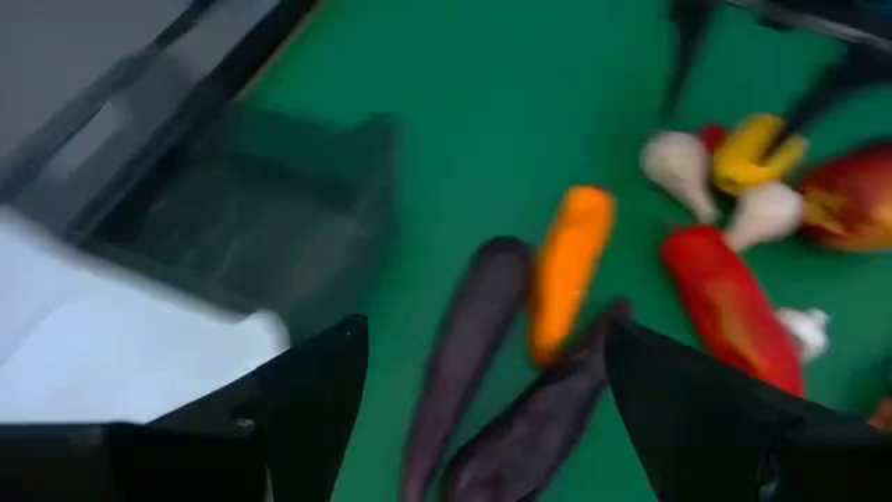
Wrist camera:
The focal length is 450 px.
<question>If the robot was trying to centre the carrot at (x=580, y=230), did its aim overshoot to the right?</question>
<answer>No</answer>
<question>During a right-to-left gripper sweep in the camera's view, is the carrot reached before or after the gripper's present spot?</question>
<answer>Before</answer>
